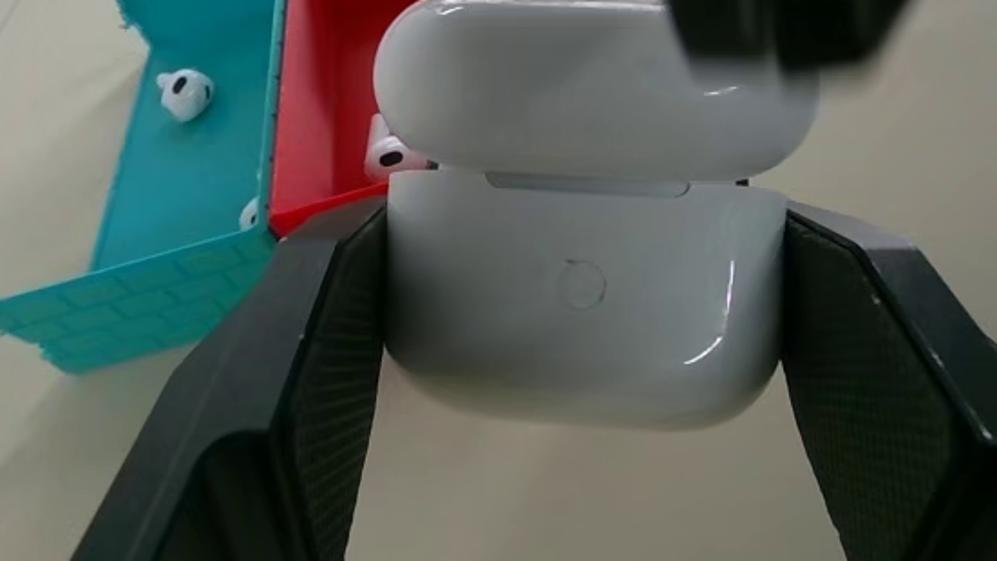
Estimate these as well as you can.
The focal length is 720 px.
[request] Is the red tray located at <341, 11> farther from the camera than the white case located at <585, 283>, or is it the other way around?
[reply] red tray
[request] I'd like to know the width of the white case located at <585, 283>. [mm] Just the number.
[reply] 49
